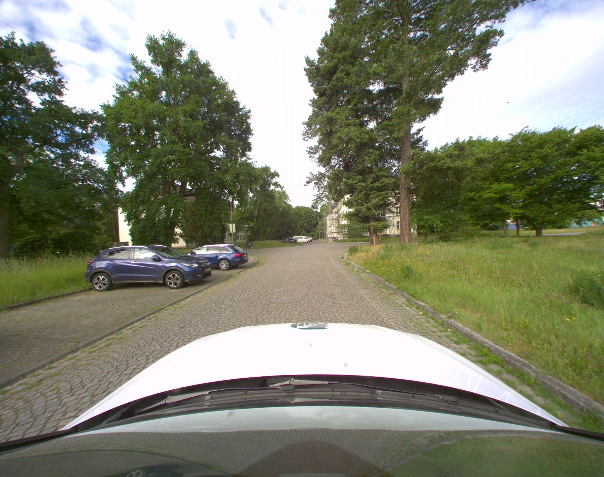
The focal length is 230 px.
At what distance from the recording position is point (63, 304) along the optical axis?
6.41m

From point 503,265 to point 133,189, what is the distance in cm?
3720

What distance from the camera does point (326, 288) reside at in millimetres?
6811

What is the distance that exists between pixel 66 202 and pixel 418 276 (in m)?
29.2

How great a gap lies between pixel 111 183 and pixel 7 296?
1553 centimetres

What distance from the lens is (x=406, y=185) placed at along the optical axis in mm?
19005

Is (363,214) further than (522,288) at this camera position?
Yes

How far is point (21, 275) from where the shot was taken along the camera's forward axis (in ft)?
24.4

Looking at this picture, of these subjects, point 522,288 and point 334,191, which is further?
point 334,191

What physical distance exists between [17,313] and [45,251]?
30623 mm

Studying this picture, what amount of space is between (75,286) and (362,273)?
10888 mm

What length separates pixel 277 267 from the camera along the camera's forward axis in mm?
12303

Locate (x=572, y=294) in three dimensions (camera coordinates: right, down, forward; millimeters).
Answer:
(4673, 1002, 3962)

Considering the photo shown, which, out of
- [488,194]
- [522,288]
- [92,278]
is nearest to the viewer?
[522,288]

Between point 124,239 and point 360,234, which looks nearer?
point 360,234

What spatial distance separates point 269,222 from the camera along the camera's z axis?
204 ft

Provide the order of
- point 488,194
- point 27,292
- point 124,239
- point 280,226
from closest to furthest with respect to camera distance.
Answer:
1. point 27,292
2. point 488,194
3. point 124,239
4. point 280,226

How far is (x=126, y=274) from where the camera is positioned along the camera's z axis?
804 cm

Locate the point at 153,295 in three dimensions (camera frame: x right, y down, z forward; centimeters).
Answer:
(-489, 184, 723)

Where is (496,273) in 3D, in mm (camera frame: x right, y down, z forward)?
(5259, 1001, 6246)

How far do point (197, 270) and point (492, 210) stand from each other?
99.0 feet

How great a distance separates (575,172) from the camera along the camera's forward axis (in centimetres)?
1886

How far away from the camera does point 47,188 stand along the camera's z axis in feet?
57.1
